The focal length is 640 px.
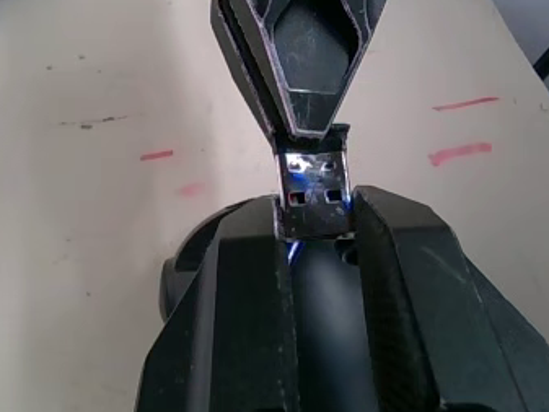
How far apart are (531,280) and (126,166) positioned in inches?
5.21

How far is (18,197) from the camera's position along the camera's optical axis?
0.216 m

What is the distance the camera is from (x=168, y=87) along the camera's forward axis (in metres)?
0.239

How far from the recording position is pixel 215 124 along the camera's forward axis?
0.225m

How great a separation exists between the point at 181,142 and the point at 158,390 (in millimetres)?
163

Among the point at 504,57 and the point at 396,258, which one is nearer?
the point at 396,258

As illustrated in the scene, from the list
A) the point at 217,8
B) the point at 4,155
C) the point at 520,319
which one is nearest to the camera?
the point at 520,319

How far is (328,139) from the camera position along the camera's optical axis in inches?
3.93

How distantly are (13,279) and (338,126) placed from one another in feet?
0.449

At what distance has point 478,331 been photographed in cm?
6.8

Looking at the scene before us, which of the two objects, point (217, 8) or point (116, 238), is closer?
point (217, 8)

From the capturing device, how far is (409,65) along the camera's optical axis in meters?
0.232

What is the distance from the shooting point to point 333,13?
0.101 meters

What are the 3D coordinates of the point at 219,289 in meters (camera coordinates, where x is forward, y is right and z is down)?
(0.071, -0.006, 0.009)

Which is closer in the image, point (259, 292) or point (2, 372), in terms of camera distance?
point (259, 292)

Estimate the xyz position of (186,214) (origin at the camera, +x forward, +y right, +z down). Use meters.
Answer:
(0.206, -0.028, 0.003)

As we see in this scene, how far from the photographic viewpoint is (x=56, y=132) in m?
0.231

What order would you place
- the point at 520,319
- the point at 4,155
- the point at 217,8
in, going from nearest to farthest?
the point at 520,319
the point at 217,8
the point at 4,155

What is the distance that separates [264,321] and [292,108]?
4.1 cm

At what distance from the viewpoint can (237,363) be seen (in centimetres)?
6.3

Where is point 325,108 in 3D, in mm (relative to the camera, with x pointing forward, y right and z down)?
(100, 8, -15)

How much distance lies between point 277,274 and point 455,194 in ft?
0.451

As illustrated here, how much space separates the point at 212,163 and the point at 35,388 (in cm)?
8.7
